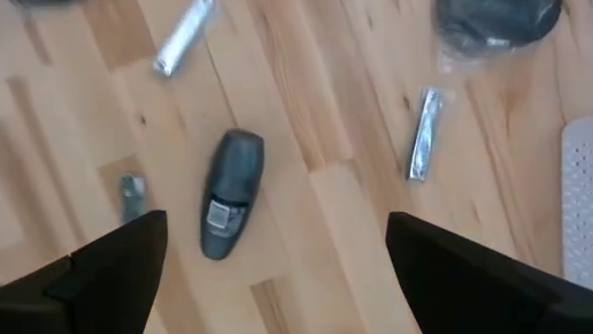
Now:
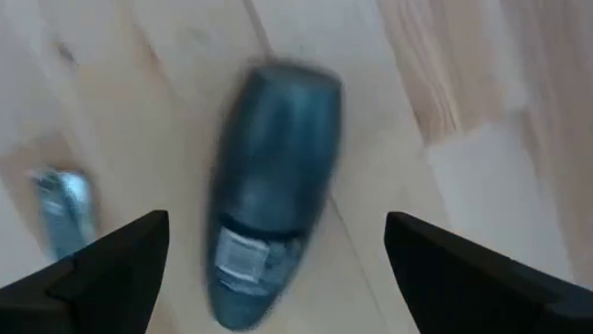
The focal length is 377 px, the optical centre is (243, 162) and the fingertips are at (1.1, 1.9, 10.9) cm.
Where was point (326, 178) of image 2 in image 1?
[258, 179]
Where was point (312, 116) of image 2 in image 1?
[250, 154]
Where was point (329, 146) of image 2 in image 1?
[259, 167]
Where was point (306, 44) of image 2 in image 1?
[253, 124]
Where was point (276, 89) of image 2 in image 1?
[235, 141]
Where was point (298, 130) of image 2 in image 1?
[245, 160]
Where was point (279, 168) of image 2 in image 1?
[235, 173]
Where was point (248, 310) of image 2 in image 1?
[220, 247]
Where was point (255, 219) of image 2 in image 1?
[225, 195]
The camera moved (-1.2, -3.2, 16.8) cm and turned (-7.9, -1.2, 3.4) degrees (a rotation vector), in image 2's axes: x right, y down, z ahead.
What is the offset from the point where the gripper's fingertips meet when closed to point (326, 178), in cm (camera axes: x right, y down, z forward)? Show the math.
In image 1: (258, 179)
Lens distortion: small
Corrected for the turn = (258, 179) rotated by (7.9, 1.2, -3.4) degrees = (265, 126)
Parallax in x = 265 - 326 = -61 px
Pixels from centre = 265 - 243 = 22 px
Depth = (focal length · move right - pixels from centre · move ahead) / parallax = (377 · (-1.2) - 22 · 16.8) / (-61) = (-452.4 - 369.6) / (-61) = -822 / (-61) = 13.5 cm
Right of the camera = (x - centre x) · depth / focal length = (326 - 243) · 13.5 / 377 = 3.0 cm
Down from the camera = (y - centre y) · depth / focal length = (178 - 162) · 13.5 / 377 = 0.6 cm
Offset = (right, down, depth) - fingertips = (3.0, 0.6, 13.5) - (1.1, 1.9, 10.9) = (1.9, -1.3, 2.6) cm
Between the fingers? no
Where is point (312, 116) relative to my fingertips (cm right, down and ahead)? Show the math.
In image 1: (250, 154)
Lens distortion: small
Corrected for the turn = (250, 154) rotated by (7.9, 1.2, -3.4) degrees = (256, 101)
Parallax in x = 256 - 312 = -56 px
Pixels from centre = 256 - 243 = 13 px
Depth = (focal length · move right - pixels from centre · move ahead) / parallax = (377 · (-1.2) - 13 · 16.8) / (-56) = (-452.4 - 218.4) / (-56) = -670.8 / (-56) = 12.0 cm
Right of the camera = (x - centre x) · depth / focal length = (312 - 243) · 12.0 / 377 = 2.2 cm
Down from the camera = (y - centre y) · depth / focal length = (116 - 162) · 12.0 / 377 = -1.5 cm
Offset = (right, down, depth) - fingertips = (2.2, -1.5, 12.0) - (1.1, 1.9, 10.9) = (1.1, -3.4, 1.1) cm
Between the fingers? no
